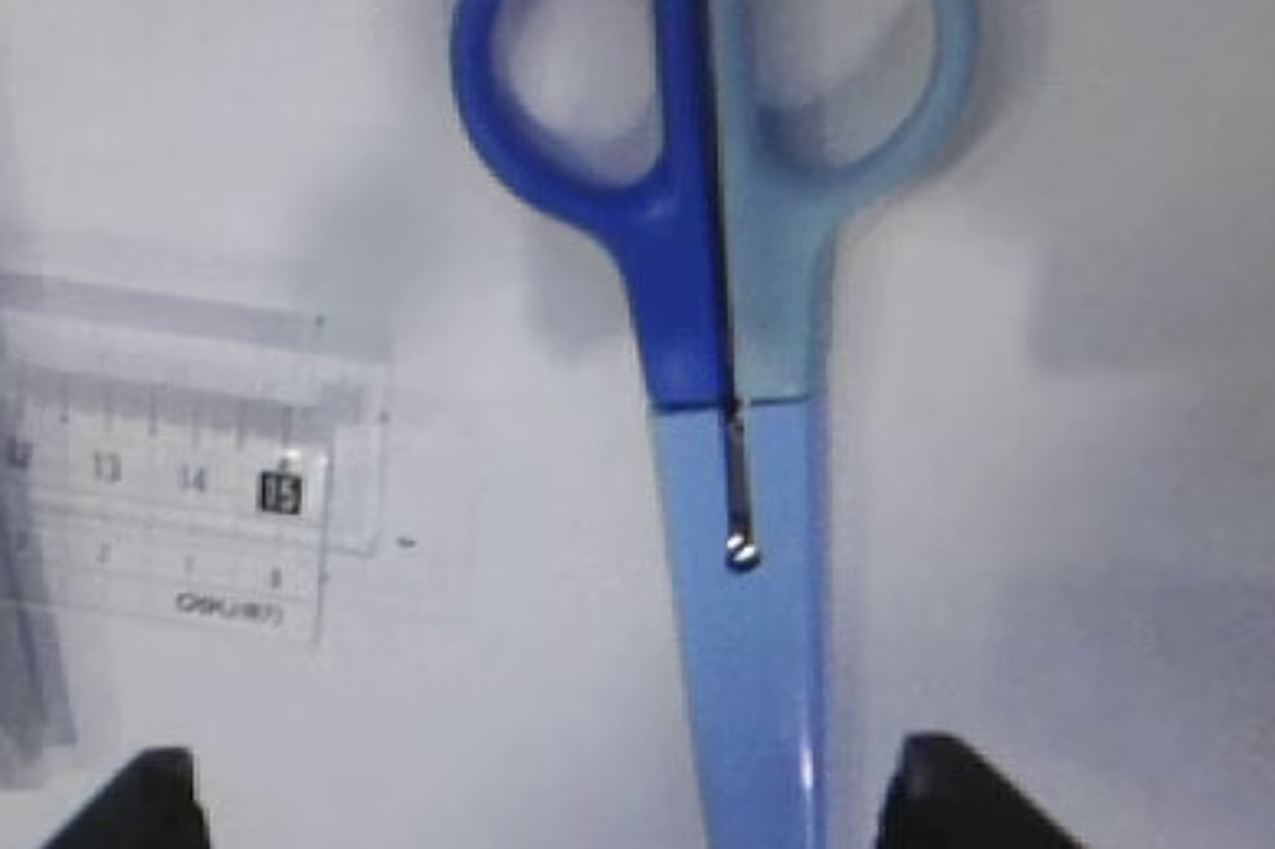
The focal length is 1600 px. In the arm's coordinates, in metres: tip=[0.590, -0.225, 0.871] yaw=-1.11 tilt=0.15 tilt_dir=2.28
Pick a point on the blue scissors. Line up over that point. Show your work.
Blue scissors: pixel (729, 352)
Going straight down, the gripper lands at: (612, 391)
Offset right in the picture ~ 0.013 m
Offset up in the picture ~ 0.007 m
Picture right, in the arm's axes = (cos(yaw), sin(yaw)) = (cos(-1.11), sin(-1.11)) = (0.445, -0.896)
Picture up, in the arm's axes = (-sin(yaw), cos(yaw)) = (0.896, 0.445)
Move = offset right * picture right + offset up * picture up = 0.013 * (0.445, -0.896) + 0.007 * (0.896, 0.445) = (0.012, -0.009) m
New position = tip + move = (0.590, -0.225) + (0.012, -0.009) = (0.602, -0.234) m
Distance to move = sqrt(0.012**2 + (-0.009)**2) = 0.015 m
Lined up before the move (within 0.02 m)? 0.015 < 0.02, so yes
